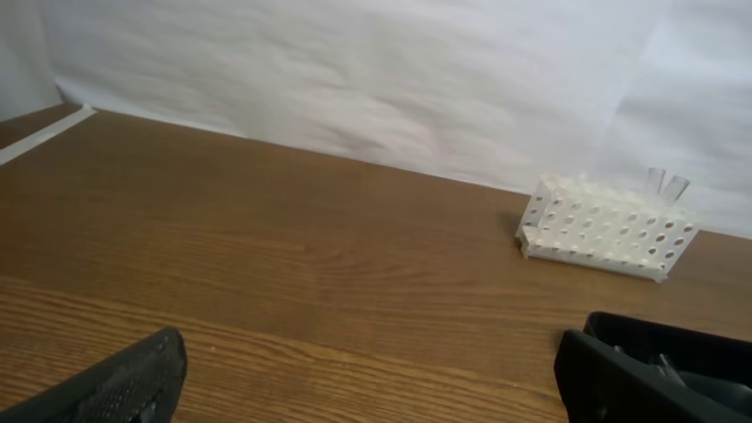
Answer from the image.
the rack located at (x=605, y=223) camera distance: 44.9 cm.
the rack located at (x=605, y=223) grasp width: 9.6 cm.
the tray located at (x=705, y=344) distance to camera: 33.5 cm.
